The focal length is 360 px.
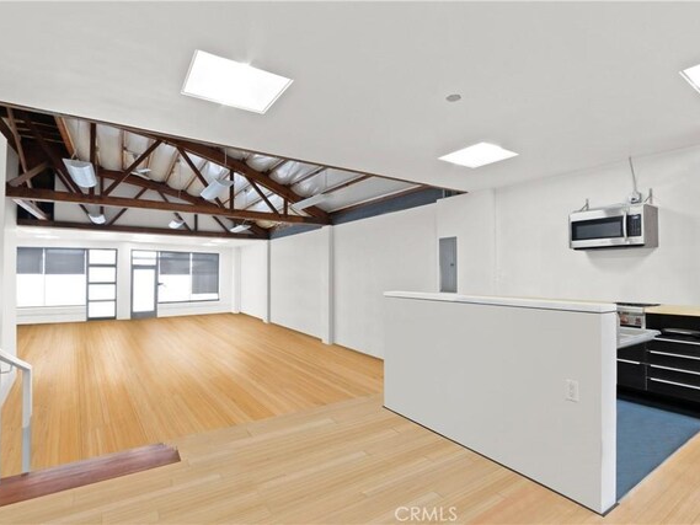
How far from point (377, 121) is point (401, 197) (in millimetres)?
3494

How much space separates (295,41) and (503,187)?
374 cm

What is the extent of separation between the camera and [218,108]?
2657 millimetres

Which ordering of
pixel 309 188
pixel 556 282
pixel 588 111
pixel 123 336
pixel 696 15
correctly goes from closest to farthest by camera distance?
pixel 696 15 → pixel 588 111 → pixel 556 282 → pixel 309 188 → pixel 123 336

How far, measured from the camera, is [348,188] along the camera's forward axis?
6292 mm

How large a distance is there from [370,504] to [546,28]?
8.97 ft

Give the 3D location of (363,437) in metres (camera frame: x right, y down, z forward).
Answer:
(0.12, 1.47, 3.02)

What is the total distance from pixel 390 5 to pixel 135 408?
4698 millimetres

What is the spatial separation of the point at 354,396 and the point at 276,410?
0.94 meters

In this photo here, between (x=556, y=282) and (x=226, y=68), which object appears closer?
(x=226, y=68)

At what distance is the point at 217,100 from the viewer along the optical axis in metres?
2.49

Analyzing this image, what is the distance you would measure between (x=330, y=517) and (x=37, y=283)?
42.0ft

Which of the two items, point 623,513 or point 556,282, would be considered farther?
point 556,282

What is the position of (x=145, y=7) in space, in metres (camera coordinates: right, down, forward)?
(-0.89, -1.12, 1.62)

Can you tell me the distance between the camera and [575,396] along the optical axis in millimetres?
2088

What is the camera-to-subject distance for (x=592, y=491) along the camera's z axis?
200 centimetres

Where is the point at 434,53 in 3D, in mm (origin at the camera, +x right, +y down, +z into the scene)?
(460, -1122, 1905)

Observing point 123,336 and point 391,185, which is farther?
point 123,336

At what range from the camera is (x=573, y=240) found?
12.4ft

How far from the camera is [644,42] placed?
69.6 inches

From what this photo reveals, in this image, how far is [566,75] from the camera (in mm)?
2097

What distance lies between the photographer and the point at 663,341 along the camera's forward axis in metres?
3.26

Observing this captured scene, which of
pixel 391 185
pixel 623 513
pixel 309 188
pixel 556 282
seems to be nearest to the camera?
pixel 623 513
